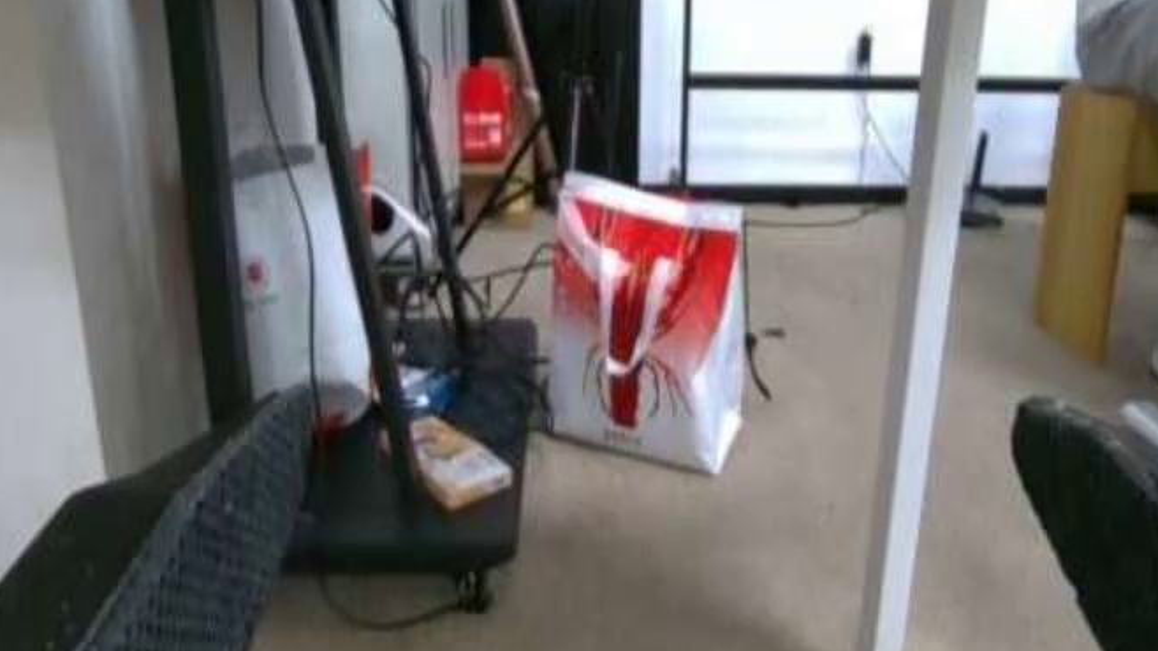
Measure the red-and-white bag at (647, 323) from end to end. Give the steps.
Actual span ≈ 29.4 cm
Opposite edges: (553, 321), (743, 327)
Span in the image = √((743 − 553)² + (327 − 321)²) = 190 px
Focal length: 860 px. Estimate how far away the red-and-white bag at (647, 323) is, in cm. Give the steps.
Depth = focal length × actual span / span in the image = 860 × 29.4 / 190 = 133.1 cm
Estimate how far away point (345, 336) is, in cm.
111.8
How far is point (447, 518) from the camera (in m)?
1.039
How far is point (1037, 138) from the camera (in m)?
2.869
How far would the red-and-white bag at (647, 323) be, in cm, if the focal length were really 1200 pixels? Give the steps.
Depth = focal length × actual span / span in the image = 1200 × 29.4 / 190 = 185.7 cm
